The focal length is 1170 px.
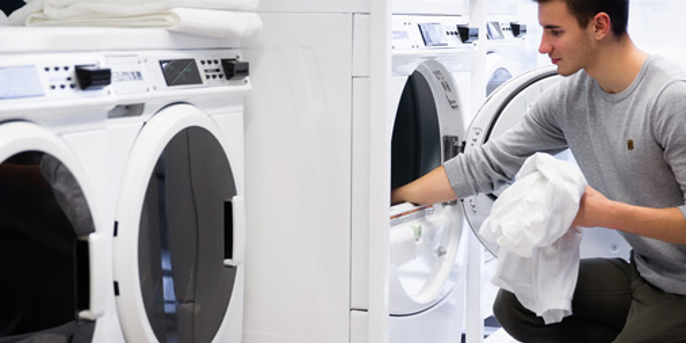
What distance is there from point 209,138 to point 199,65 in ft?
0.52

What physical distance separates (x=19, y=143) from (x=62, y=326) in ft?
1.15

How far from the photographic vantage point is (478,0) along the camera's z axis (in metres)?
3.31

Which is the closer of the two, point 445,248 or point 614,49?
point 614,49

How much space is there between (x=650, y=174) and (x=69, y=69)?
1296 mm

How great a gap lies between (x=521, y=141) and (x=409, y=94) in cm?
43

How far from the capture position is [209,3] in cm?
254

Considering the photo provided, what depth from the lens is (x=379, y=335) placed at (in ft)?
9.09

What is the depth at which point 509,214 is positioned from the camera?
255cm

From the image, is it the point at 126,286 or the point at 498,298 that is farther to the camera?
the point at 498,298

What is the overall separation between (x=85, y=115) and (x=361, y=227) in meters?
0.87

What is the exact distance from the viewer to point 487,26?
358 cm

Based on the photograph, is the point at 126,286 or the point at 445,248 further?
the point at 445,248

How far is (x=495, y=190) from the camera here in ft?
9.95

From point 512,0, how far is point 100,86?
2596mm

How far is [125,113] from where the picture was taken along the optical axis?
2.31 meters

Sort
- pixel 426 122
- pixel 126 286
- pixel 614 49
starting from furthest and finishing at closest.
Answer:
1. pixel 426 122
2. pixel 614 49
3. pixel 126 286

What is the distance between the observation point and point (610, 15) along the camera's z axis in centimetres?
263

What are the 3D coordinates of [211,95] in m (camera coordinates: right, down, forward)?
(-0.29, -0.17, 2.59)

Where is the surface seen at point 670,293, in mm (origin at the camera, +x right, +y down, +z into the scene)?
(747, 278, 2662)

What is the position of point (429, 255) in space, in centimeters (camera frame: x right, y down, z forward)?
(23, 23, 315)

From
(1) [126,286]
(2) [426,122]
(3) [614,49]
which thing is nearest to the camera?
(1) [126,286]

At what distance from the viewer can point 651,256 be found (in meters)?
2.70
